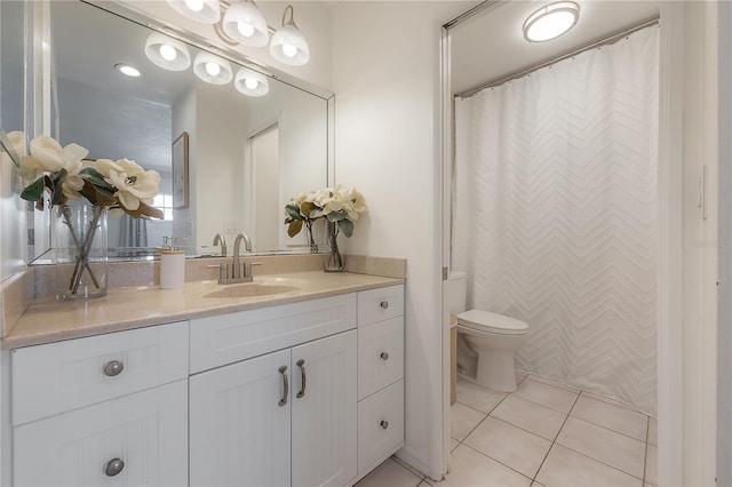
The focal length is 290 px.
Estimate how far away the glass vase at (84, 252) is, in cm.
91.5
